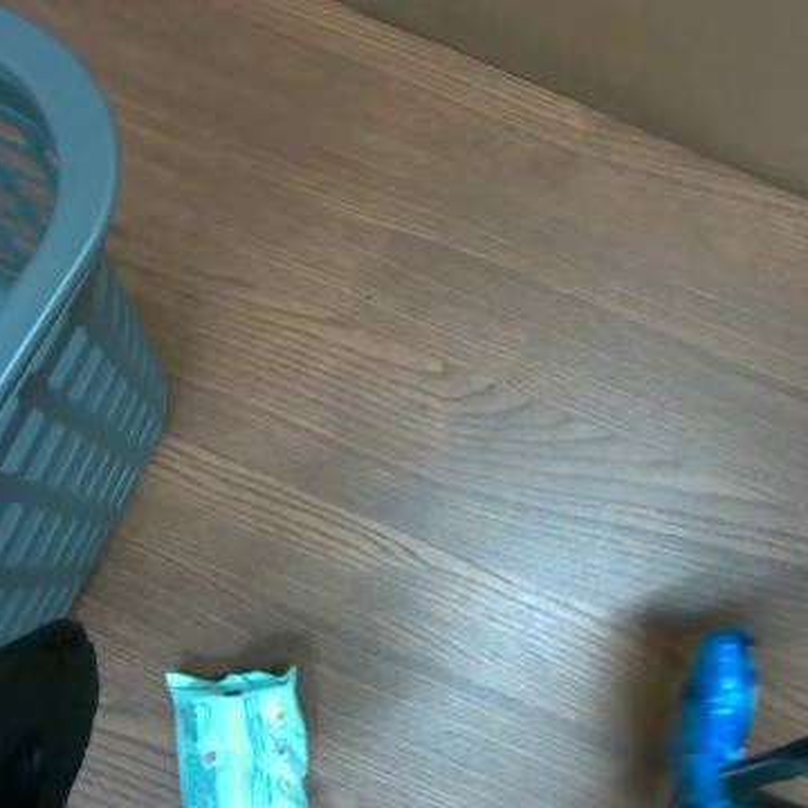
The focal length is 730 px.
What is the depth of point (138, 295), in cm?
50.4
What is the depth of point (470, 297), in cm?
53.8
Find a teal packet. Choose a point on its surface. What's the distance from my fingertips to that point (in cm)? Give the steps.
Where the fingertips would meet: at (464, 665), depth ≈ 9.5 cm
Teal packet: at (234, 714), depth ≈ 41.1 cm
Forward = object depth − fingertip depth = 41.1 − 9.5 = 31.6 cm
Right of the fingertips ≈ -13.4 cm
Down from the fingertips ≈ 14.1 cm
Total distance = √(forward² + right² + down²) = √(31.6² + (-13.4)² + 14.1²) = 37.1 cm
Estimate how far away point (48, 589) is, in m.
0.365
